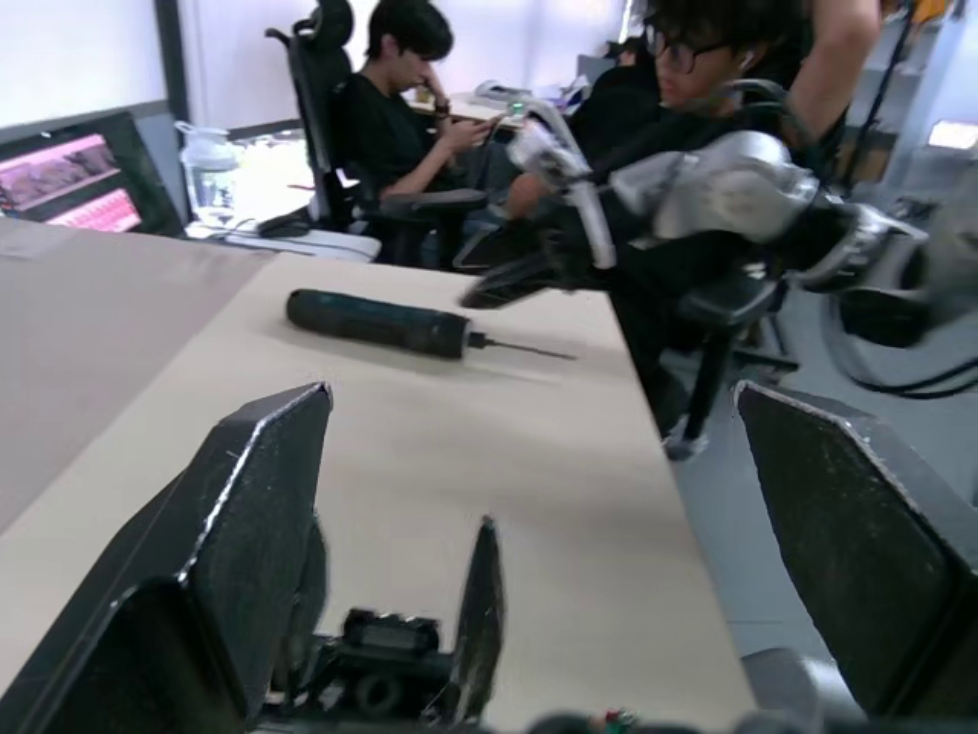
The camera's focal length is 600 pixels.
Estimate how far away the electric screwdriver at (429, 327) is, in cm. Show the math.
Real size ≈ 3.8 cm
Edges: (425, 353), (433, 311)
Size in the image = √((433 − 425)² + (353 − 311)²) = 43 px
Depth = focal length × real size / size in the image = 600 × 3.8 / 43 = 53.0 cm
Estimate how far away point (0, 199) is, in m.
0.760
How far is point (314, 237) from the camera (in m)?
1.185
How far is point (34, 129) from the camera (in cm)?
96.0
